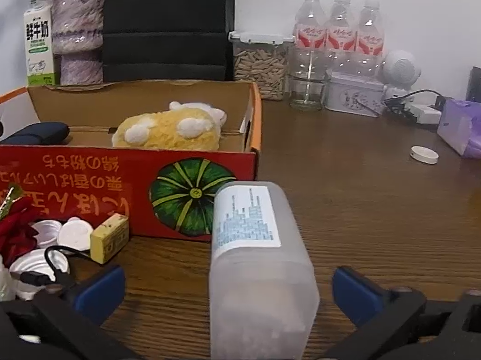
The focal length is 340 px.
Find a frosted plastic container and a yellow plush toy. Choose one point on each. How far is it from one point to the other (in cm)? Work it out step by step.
Frosted plastic container: pixel (257, 260), depth ≈ 12.9 cm
Yellow plush toy: pixel (166, 133), depth ≈ 31.1 cm
Gap in the image plane ≈ 10.6 cm
Depth gap = 31.1 − 12.9 = 18.2 cm
Total distance = √(gap in the image plane² + depth gap²) = √(10.6² + 18.2²) = 21.1 cm
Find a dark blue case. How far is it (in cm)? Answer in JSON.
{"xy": [39, 133], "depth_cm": 35.4}
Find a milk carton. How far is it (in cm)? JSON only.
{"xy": [39, 47], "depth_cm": 64.1}
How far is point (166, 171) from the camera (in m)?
0.213
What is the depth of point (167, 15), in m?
0.573
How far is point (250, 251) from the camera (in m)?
0.132
